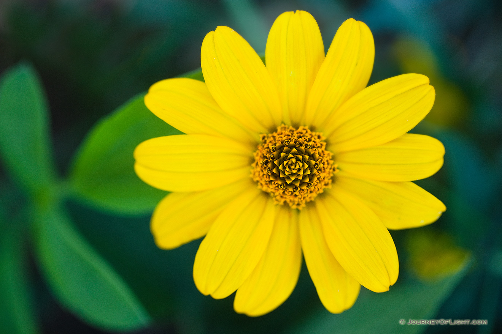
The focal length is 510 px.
Depth to the surface at column 263, row 286, please. Use mm. Answer: Around 104 mm
Is the blurred green leaf at pixel column 84, row 276 more distant from the camera than 200 mm? Answer: No
Guess how far the yellow flower is from the lens. Use mm. Answer: Around 104 mm
Which is farther out, the surface at column 19, row 94 or the flower disc florets? Answer: The surface at column 19, row 94
Guess how far the surface at column 253, row 216 is from the lens. Use mm. Answer: Around 105 mm
Is the yellow petal at pixel column 191, row 161 located more distant from the camera compared to the green leaf at pixel column 117, row 160? Answer: No
Give the depth of the surface at column 341, row 91 relative to the camera. Use mm. Answer: Around 98 mm
